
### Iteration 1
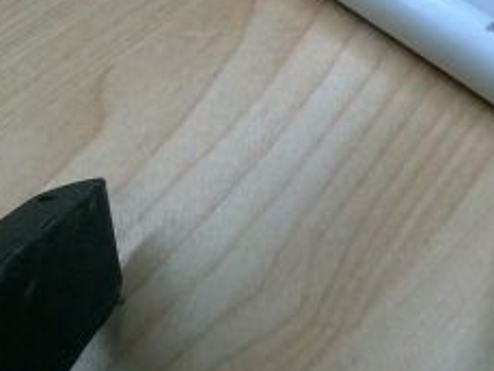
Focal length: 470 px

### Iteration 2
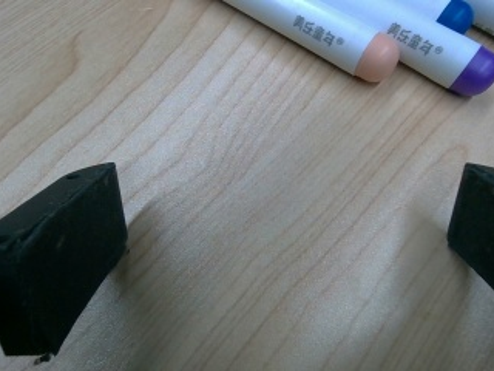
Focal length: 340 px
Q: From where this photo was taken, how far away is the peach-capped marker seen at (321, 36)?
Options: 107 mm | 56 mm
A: 107 mm
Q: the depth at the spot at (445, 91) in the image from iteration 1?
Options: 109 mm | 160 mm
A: 109 mm
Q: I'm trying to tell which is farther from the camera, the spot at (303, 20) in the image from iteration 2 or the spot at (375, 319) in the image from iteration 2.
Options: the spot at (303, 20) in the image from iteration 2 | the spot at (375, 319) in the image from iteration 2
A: the spot at (303, 20) in the image from iteration 2
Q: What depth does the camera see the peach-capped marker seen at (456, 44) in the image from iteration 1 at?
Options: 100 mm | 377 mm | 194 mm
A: 100 mm
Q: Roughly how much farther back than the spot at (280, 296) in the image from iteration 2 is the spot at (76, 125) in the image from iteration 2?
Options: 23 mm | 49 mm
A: 23 mm
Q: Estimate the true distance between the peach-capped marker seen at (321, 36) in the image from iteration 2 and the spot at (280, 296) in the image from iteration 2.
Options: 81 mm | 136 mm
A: 81 mm
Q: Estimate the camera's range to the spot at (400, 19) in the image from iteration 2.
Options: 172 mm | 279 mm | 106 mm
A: 106 mm
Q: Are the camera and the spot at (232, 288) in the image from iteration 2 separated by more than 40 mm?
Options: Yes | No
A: Yes
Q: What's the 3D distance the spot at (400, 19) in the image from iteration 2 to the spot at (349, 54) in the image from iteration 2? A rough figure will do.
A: 21 mm
